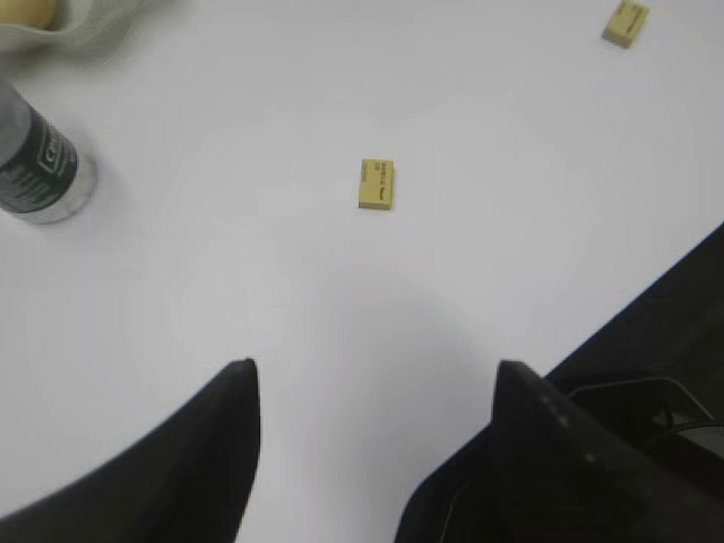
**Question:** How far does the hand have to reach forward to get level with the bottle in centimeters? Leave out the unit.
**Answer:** 22.0

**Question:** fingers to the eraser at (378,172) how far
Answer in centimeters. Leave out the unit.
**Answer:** 25.7

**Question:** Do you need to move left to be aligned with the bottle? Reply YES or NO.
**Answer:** YES

